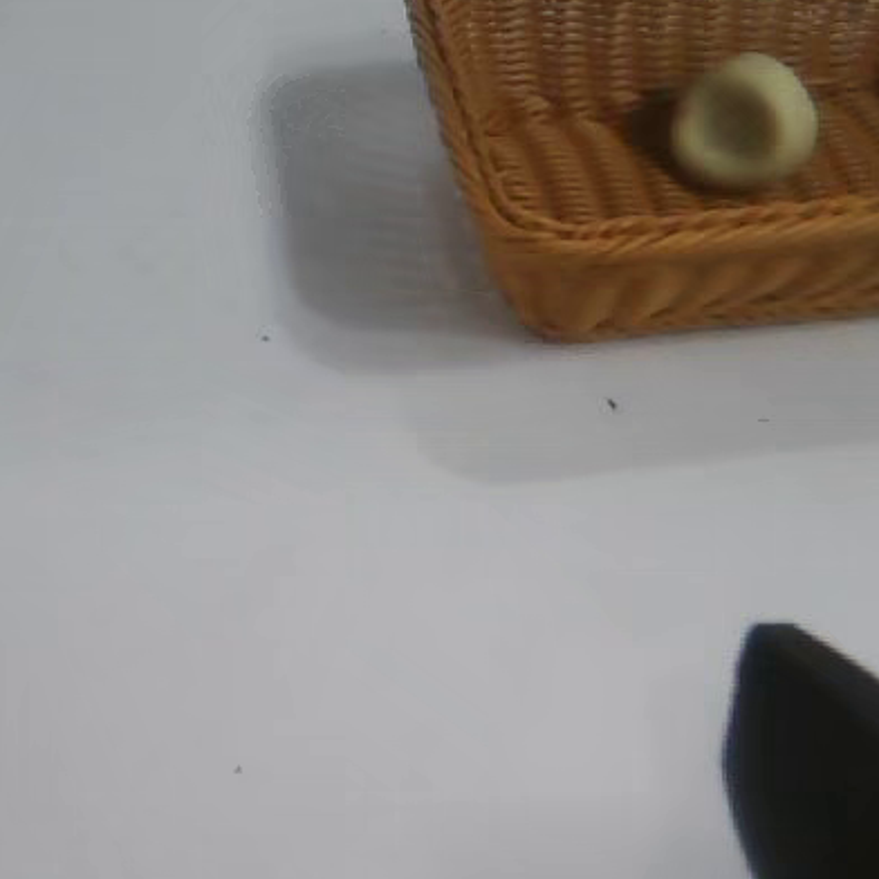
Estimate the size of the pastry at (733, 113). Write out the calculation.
True size: about 5.3 cm
Opposite edges: (709, 73), (775, 182)
Size in pixels = sqrt((775 - 709)^2 + (182 - 73)^2) = 127 px
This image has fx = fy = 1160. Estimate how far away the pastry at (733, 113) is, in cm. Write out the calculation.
Depth = focal length * true size / size in pixels = 1160 * 5.3 / 127 = 48.4 cm
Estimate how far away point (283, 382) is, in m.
0.44
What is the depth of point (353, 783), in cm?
34.6
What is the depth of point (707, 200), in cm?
48.5
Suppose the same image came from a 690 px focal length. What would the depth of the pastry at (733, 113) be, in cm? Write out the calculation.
Depth = focal length * true size / size in pixels = 690 * 5.3 / 127 = 28.8 cm
